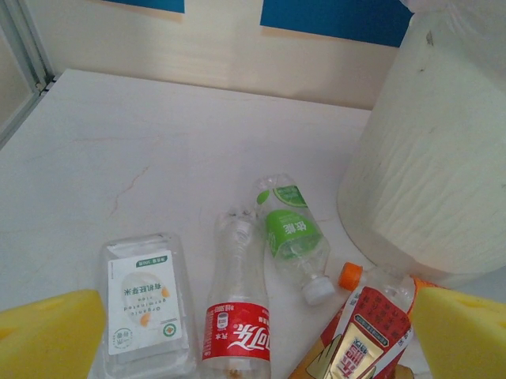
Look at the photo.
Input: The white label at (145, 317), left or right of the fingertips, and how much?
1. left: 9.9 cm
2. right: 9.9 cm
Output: 1
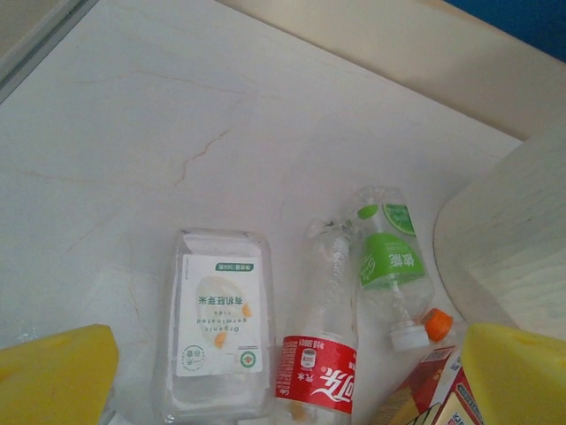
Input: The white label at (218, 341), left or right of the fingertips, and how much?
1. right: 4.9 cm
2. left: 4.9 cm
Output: 2
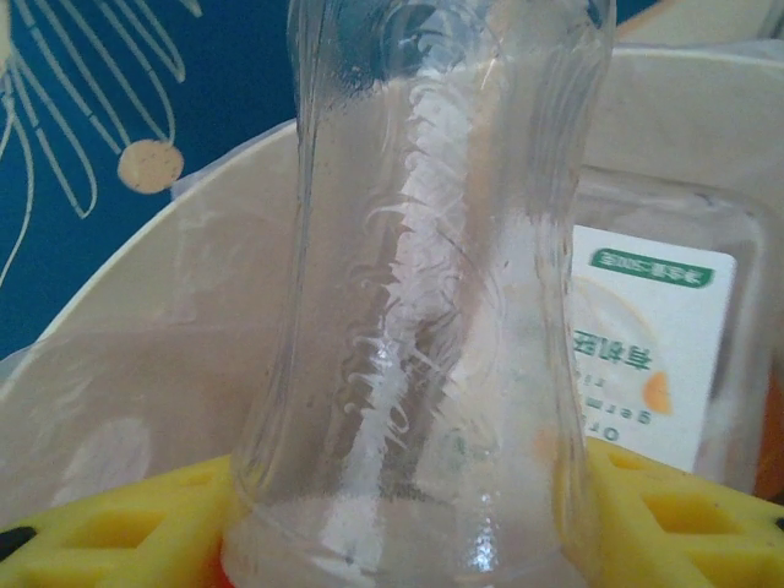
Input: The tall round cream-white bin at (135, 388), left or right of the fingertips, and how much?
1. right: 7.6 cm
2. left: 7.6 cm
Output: 2
